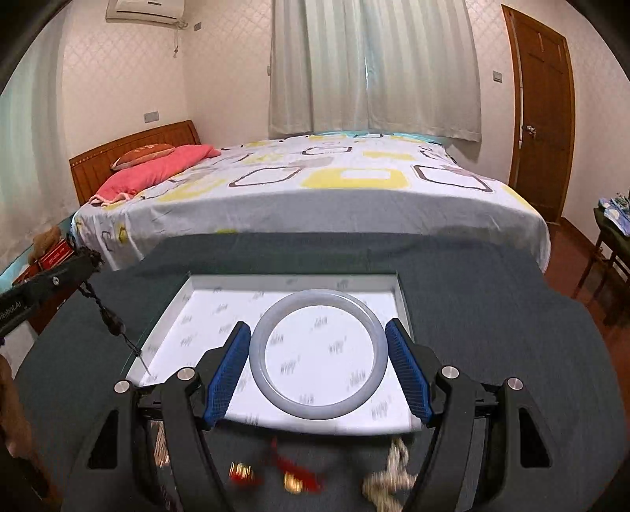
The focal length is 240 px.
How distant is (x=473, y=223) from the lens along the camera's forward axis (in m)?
0.439

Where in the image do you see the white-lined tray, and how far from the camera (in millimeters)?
[402,294], 283 millimeters

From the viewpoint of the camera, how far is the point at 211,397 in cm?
6.6

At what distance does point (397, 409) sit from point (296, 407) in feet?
0.479

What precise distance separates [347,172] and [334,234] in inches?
8.83

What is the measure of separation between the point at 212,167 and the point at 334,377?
3.815 ft

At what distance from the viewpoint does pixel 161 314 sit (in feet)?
0.931

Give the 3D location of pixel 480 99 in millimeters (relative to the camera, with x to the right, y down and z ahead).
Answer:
(1208, -1225, 1169)

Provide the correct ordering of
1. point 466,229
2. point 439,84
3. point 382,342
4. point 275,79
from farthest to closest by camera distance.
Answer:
point 275,79 > point 439,84 > point 466,229 > point 382,342

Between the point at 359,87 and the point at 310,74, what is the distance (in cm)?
38.4

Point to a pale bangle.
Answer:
(318,355)

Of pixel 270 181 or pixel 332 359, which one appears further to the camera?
pixel 270 181

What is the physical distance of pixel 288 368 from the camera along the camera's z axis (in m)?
0.244

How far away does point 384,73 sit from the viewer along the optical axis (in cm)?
125.4

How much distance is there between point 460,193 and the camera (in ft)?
1.468

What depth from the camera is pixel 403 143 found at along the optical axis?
4.066 ft

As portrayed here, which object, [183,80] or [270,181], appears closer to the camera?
[270,181]

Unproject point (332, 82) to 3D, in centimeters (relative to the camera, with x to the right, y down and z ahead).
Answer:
(10.2, -130.3, 138.4)

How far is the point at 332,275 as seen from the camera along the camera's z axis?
0.327 metres
